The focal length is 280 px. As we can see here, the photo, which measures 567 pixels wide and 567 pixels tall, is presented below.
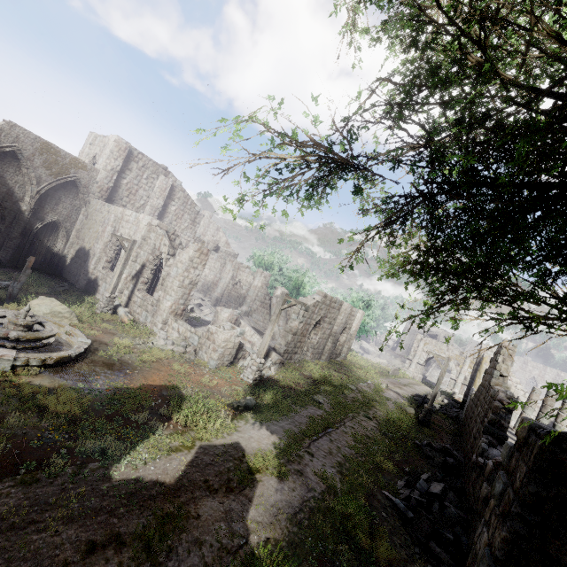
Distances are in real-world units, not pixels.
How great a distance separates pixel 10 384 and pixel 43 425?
181cm

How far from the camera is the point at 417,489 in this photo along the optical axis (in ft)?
32.0

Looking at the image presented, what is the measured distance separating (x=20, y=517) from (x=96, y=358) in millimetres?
6692

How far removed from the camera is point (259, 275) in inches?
1240

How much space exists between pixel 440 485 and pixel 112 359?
507 inches

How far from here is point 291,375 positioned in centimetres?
1719

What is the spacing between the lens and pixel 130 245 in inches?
672

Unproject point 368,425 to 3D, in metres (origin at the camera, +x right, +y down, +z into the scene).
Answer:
(4.31, 7.25, 14.45)

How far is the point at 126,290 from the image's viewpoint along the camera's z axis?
1947cm

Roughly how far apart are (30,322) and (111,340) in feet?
12.0

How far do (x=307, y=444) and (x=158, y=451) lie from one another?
17.8 ft

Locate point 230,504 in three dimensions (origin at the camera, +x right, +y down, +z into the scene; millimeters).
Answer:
(-1185, 4971, 6375)

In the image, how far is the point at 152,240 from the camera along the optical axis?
19.3 metres

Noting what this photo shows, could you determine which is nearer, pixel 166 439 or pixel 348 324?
pixel 166 439

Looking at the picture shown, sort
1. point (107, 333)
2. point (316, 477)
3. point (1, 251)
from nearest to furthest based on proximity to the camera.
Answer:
1. point (316, 477)
2. point (107, 333)
3. point (1, 251)

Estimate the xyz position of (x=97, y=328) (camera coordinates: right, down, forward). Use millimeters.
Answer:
(-9137, 2192, 13891)

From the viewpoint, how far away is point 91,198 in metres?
25.0

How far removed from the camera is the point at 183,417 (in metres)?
8.60

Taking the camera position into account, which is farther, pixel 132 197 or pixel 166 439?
pixel 132 197

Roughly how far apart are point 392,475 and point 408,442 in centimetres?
455

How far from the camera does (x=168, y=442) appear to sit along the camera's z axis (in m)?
7.54

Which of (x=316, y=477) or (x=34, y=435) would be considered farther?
(x=316, y=477)

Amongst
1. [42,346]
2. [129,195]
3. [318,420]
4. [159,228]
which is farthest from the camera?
[129,195]
